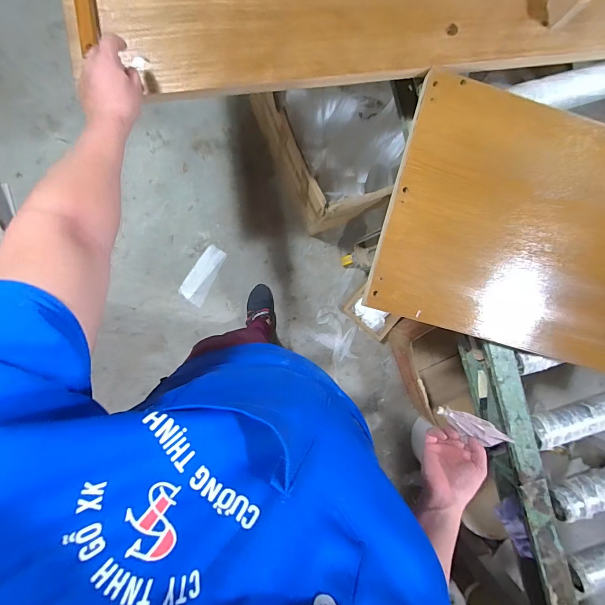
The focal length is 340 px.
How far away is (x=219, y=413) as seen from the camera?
194mm

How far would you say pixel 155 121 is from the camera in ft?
4.173

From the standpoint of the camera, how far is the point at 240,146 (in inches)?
50.68

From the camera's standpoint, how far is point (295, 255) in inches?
51.39

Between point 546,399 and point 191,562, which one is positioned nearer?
point 191,562

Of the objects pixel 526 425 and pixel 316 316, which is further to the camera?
pixel 316 316

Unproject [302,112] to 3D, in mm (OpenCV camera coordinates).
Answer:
(-2, -485, 884)

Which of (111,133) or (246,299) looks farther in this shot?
(246,299)

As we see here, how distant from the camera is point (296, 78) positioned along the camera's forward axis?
0.555m

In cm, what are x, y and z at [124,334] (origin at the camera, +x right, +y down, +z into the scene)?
(-66.4, 11.8, 126.5)

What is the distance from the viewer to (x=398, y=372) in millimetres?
1358

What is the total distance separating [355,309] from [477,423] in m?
0.778

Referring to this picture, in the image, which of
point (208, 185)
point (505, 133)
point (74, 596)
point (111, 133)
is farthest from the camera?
point (208, 185)

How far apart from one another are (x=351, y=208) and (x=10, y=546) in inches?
34.36

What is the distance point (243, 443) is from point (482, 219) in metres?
0.560

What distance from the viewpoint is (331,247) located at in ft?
4.364

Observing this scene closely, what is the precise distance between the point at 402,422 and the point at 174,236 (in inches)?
44.45

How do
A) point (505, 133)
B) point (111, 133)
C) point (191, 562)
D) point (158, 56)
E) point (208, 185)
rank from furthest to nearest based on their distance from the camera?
point (208, 185), point (505, 133), point (158, 56), point (111, 133), point (191, 562)

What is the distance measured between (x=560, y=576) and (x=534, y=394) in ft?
2.921

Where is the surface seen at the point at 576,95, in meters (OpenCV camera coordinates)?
(0.459, -0.349, 0.597)

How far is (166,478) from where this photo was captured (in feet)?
0.542

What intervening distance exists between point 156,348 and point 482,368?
1.105 meters

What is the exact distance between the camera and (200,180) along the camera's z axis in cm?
130.2
